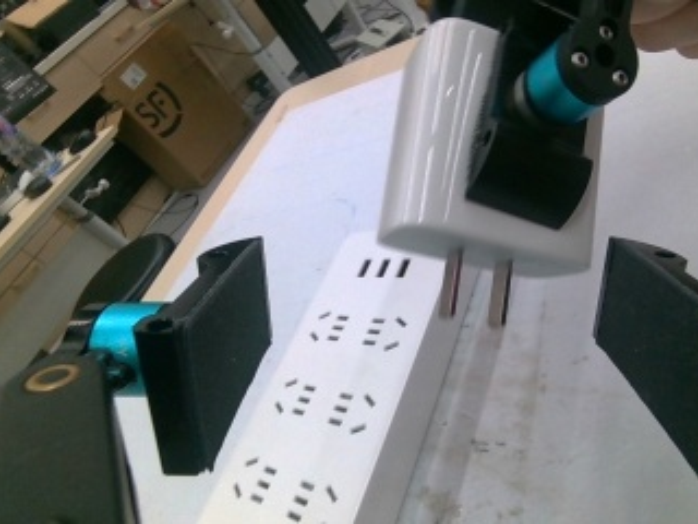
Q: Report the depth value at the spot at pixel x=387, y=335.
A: 23.8 cm
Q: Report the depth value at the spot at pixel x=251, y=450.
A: 23.9 cm
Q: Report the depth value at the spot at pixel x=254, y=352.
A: 10.1 cm
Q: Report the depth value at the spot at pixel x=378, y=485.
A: 19.7 cm
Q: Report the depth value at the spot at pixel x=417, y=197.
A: 11.7 cm
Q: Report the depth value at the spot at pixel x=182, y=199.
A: 269.4 cm
